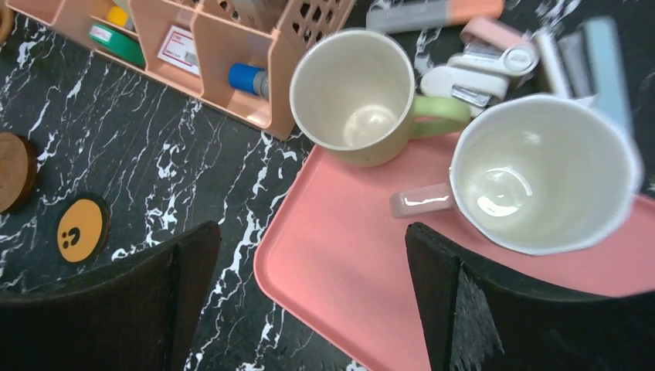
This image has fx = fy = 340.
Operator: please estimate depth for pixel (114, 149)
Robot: 15.7in
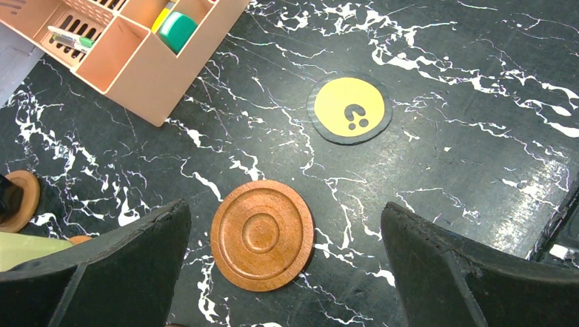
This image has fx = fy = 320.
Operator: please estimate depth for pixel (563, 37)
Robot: 11.8in
